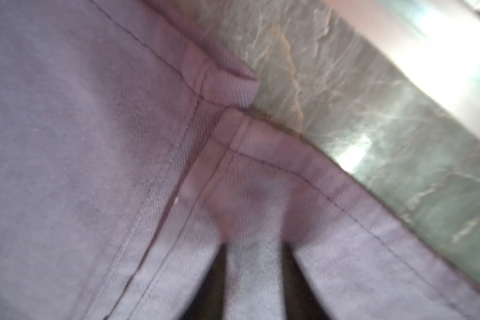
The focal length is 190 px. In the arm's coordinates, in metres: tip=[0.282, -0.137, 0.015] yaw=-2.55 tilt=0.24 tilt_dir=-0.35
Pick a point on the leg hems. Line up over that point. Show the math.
Leg hems: at (276, 160)
Spot straight below the gripper: (252, 255)
Gap right in the image ≈ 0.011 m
Gap up in the image ≈ 0.048 m
Image right, in the arm's axes = (cos(yaw), sin(yaw)) = (cos(-2.55), sin(-2.55)) = (-0.830, -0.558)
Image up, in the arm's axes = (-sin(yaw), cos(yaw)) = (0.558, -0.830)
Move = gap right * image right + gap up * image up = 0.011 * (-0.830, -0.558) + 0.048 * (0.558, -0.830) = (0.018, -0.046) m
Target = tip + move = (0.282, -0.137) + (0.018, -0.046) = (0.300, -0.183) m
Length of the move = sqrt(0.018^2 + (-0.046)^2) = 0.049 m
Lined up to begin with (within 0.02 m)? 0.049 >= 0.02, so no
